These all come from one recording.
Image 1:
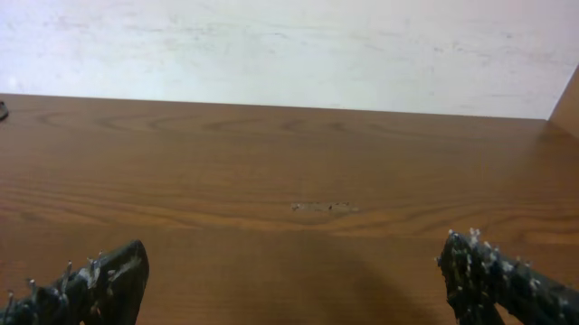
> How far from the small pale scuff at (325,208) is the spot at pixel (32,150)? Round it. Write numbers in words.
Forty-four centimetres.
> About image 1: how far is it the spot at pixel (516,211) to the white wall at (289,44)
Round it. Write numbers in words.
Forty-four centimetres.
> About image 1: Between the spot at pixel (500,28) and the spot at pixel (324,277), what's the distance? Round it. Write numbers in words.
Fifty-six centimetres.
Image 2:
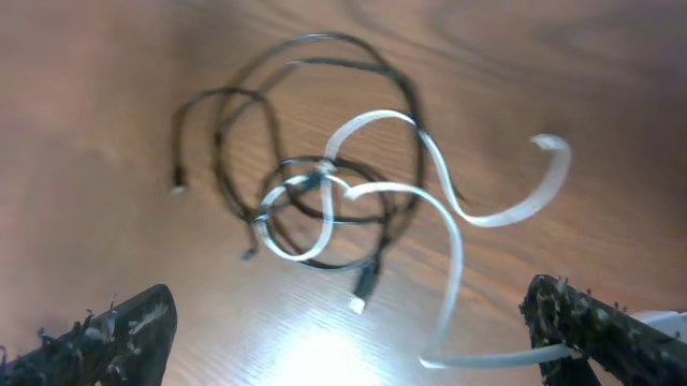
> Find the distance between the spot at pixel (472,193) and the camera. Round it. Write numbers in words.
Thirty centimetres.
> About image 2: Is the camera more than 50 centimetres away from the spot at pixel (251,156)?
No.
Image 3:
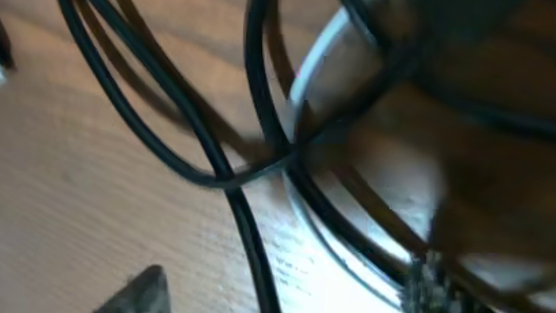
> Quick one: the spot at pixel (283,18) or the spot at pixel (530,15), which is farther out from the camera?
The spot at pixel (283,18).
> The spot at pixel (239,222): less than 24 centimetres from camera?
Yes.
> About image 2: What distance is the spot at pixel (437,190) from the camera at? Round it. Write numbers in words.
Thirty-one centimetres.
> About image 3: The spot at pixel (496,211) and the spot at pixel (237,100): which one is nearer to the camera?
The spot at pixel (496,211).
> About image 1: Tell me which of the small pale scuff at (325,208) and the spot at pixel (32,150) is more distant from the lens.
The spot at pixel (32,150).
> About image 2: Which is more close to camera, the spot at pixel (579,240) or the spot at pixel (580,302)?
The spot at pixel (580,302).
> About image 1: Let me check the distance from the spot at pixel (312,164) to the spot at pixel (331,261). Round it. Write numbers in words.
Seventeen centimetres.
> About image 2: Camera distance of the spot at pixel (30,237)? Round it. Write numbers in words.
Forty-four centimetres.
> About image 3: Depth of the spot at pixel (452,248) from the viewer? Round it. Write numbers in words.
Ten centimetres.
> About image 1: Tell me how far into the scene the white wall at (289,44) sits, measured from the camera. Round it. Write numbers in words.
Fifty-five centimetres.
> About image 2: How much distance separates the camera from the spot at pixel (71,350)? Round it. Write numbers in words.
Six centimetres.
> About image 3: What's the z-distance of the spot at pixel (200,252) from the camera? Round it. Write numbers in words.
Fourteen centimetres.
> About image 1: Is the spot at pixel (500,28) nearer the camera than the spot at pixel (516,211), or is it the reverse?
The spot at pixel (516,211).
